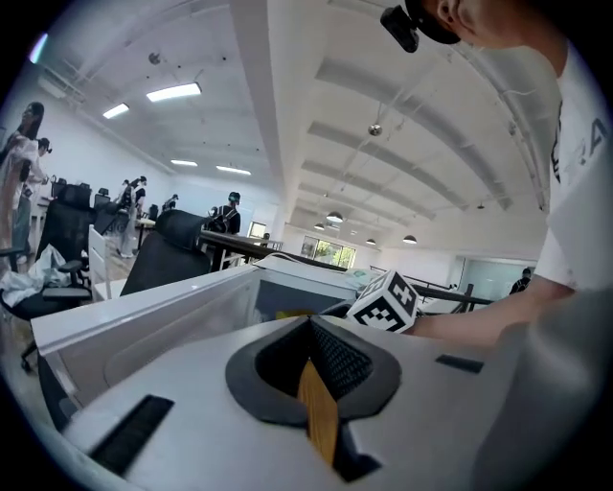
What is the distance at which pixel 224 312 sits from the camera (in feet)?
0.687

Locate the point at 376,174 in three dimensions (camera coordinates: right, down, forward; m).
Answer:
(2.092, -2.160, 3.904)

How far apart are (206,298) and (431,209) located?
6.661 meters

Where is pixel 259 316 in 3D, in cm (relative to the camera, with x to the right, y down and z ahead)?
(-17.3, 25.4, 46.7)

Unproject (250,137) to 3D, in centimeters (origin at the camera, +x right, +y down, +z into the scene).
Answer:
(-168.6, -315.6, 351.5)

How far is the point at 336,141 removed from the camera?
292.6 centimetres

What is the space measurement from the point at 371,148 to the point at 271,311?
393.5 centimetres

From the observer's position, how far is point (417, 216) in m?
5.031

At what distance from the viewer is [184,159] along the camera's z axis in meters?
4.140

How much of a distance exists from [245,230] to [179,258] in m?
5.139

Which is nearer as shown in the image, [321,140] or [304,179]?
[321,140]

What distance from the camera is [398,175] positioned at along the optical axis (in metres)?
3.572

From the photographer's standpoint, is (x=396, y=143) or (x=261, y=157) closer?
(x=396, y=143)

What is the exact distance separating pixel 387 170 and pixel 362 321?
458.7 centimetres

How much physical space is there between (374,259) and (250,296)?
668.3 centimetres

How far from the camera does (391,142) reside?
2.633m

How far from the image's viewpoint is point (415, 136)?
217.1 cm

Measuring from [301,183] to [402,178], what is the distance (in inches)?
141.55

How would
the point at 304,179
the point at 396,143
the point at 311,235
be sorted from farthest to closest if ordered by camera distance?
the point at 311,235, the point at 304,179, the point at 396,143

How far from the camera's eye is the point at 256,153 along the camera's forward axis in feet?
13.842

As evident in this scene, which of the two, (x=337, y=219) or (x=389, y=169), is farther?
(x=337, y=219)

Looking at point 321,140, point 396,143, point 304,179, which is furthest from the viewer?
point 304,179

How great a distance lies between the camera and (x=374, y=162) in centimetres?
340.6
